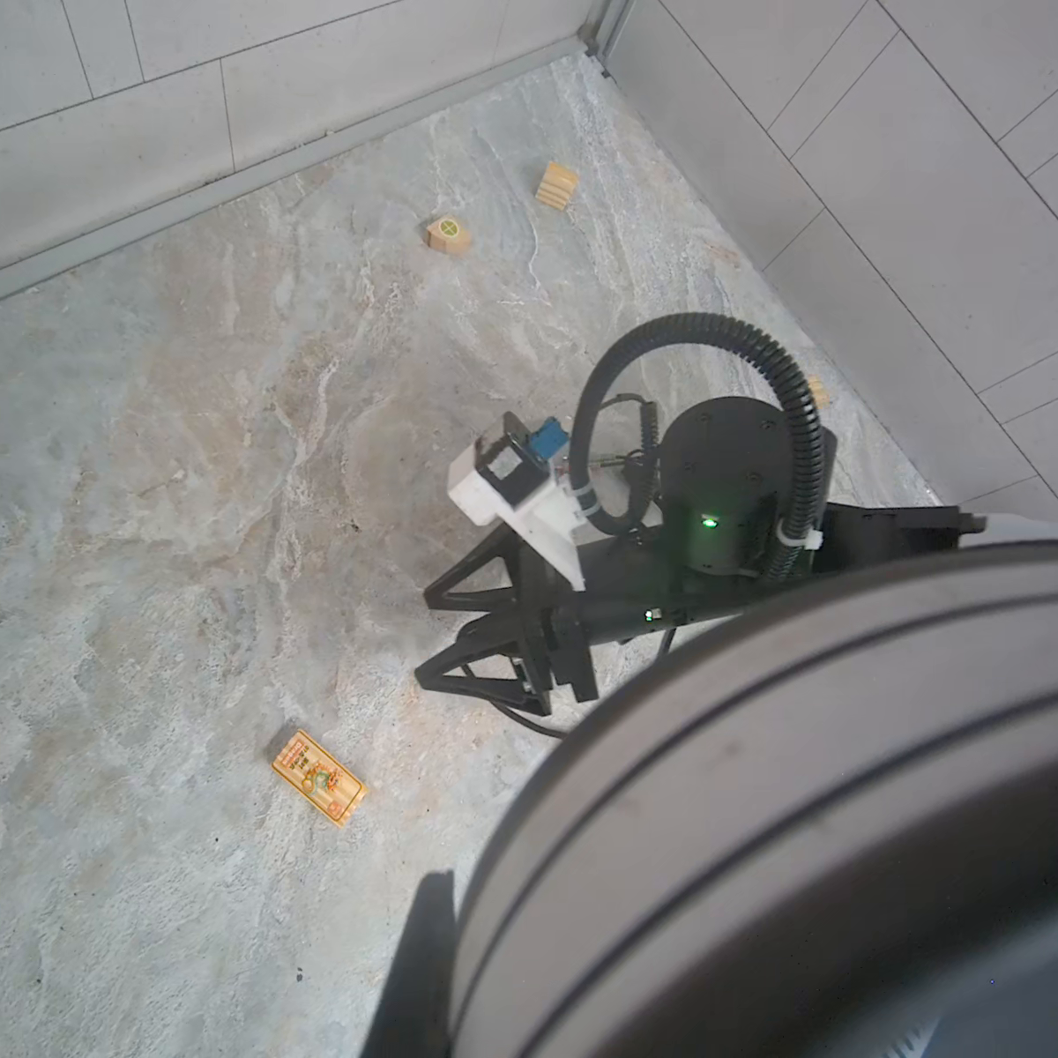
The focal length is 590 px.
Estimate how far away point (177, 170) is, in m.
0.485
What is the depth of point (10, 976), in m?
0.333
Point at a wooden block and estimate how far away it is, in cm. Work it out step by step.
Location: (310, 769)
Edges: (285, 746), (354, 809)
Apparent span = sqrt((354 - 285)^2 + (809 - 746)^2) = 93 px
Physical span ≈ 5.9 cm
Distance from the camera = focal length * physical span / apparent span = 590 * 5.9 / 93 = 37.4 cm
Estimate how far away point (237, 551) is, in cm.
42.2
